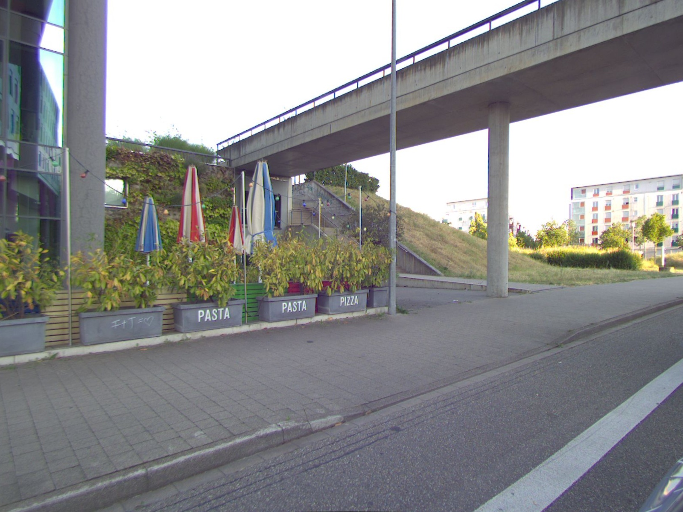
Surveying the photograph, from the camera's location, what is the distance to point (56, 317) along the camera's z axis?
5793 millimetres

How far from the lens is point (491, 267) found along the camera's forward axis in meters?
12.4

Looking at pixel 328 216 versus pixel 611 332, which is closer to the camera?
pixel 611 332

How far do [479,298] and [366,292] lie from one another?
4.34 m

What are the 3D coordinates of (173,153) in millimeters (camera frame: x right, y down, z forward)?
(-8883, -5251, 22655)

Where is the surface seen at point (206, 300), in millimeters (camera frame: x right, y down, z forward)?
(-2211, 697, 7012)

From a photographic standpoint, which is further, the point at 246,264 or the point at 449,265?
the point at 449,265

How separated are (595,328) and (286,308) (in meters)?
5.58

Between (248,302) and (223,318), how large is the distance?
86 cm

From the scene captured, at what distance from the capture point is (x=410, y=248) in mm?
21331

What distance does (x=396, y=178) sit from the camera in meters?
8.93

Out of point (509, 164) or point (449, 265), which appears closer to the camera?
point (509, 164)

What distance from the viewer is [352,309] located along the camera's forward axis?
8.49m

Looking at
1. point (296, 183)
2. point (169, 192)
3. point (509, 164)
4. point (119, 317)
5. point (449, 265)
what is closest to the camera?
point (119, 317)

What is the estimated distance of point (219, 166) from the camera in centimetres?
2127

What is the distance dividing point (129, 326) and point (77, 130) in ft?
12.3

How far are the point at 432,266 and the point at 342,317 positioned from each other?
41.6 feet

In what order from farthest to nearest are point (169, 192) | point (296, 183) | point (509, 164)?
1. point (296, 183)
2. point (169, 192)
3. point (509, 164)

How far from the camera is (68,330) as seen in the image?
5.78 meters

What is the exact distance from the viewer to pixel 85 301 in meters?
5.81

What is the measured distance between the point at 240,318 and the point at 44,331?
2753 mm

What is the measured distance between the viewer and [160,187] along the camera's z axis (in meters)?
19.5

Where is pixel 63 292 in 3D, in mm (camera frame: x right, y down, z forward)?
(-3823, 485, 5924)
